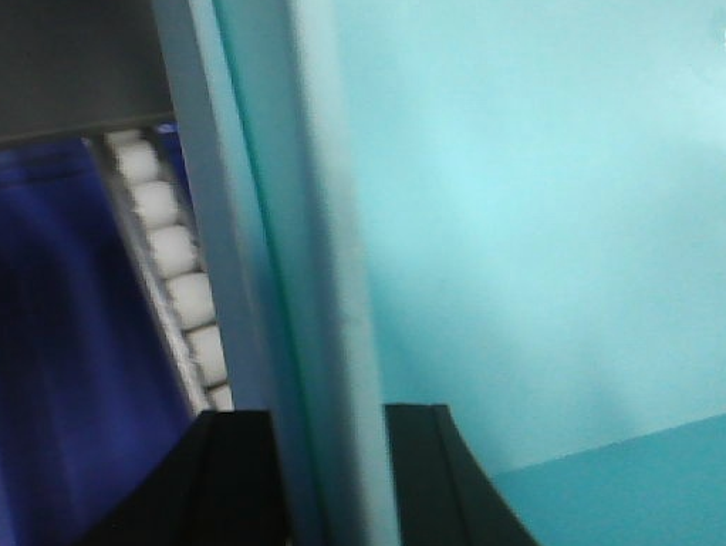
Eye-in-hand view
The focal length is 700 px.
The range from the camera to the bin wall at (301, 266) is 90 millimetres.
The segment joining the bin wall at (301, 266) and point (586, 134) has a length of 158 millimetres.
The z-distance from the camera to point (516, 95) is 211 millimetres.
